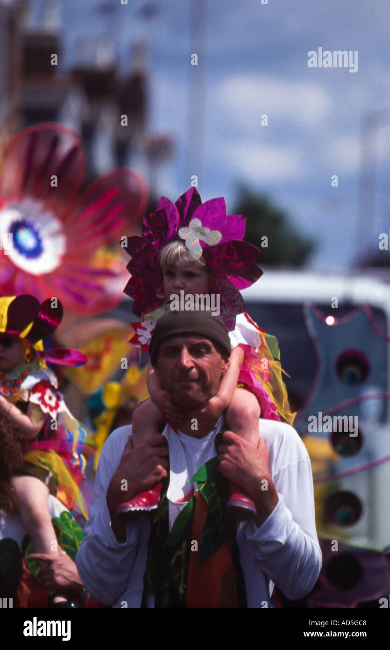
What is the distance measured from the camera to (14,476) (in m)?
2.23

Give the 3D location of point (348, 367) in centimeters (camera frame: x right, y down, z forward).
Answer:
(76, 21, 345)

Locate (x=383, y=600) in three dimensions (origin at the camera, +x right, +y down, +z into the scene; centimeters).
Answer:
(70, 102, 259)

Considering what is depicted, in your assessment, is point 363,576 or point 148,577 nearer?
point 148,577

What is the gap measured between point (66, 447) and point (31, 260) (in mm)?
1175

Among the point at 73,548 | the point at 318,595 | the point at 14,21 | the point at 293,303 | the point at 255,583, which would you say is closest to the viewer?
the point at 255,583

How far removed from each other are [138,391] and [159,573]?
1491mm

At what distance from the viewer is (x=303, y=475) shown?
6.16ft

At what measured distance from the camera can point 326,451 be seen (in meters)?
3.69

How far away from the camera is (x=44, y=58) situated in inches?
619

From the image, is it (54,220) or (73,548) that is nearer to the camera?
(73,548)

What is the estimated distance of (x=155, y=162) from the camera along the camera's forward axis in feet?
69.5

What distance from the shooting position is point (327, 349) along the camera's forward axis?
3402mm

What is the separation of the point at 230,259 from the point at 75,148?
71.5 inches

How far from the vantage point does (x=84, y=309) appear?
3.57 metres

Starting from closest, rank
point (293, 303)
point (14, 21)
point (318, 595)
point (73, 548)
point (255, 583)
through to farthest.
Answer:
1. point (255, 583)
2. point (73, 548)
3. point (318, 595)
4. point (293, 303)
5. point (14, 21)

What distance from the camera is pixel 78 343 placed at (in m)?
3.88

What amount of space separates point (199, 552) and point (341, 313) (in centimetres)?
253

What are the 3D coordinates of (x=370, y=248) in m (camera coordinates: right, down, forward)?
(4.14, -1.81, 16.53)

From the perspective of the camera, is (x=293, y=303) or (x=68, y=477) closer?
(x=68, y=477)

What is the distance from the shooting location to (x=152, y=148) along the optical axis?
20.8 m

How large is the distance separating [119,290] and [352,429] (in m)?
1.36

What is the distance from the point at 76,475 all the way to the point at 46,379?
354 mm
